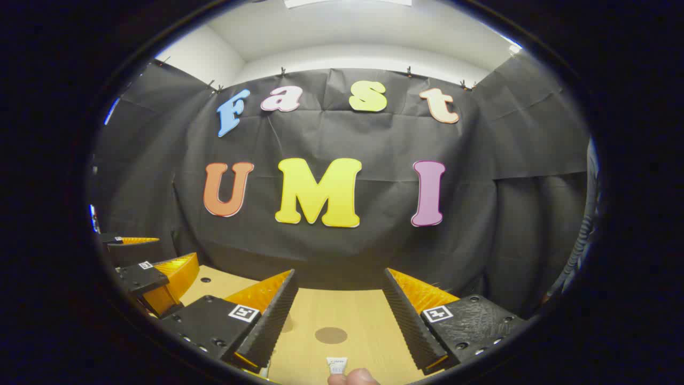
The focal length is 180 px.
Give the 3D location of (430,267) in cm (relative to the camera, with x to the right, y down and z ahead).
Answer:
(39.8, 35.8, 64.9)

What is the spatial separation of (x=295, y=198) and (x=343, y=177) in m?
0.220

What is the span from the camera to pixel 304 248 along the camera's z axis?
2.100 ft

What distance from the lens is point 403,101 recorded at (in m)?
0.745

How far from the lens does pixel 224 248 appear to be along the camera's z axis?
2.057 ft

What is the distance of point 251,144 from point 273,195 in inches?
13.09

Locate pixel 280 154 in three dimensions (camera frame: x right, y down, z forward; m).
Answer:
(-0.280, -0.223, 0.713)

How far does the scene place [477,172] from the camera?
26.26 inches

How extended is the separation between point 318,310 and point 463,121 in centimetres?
124.4

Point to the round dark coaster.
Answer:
[331,335]

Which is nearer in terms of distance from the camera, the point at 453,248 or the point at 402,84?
the point at 453,248

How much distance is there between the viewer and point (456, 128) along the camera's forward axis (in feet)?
2.286

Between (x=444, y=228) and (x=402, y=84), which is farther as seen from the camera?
(x=402, y=84)

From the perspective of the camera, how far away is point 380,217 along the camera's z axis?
651mm

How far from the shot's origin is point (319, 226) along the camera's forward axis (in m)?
0.659

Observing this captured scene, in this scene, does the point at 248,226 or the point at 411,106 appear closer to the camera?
the point at 248,226

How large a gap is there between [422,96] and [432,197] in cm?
66.8

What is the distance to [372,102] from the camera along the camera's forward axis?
739mm

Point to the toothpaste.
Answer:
[337, 366]
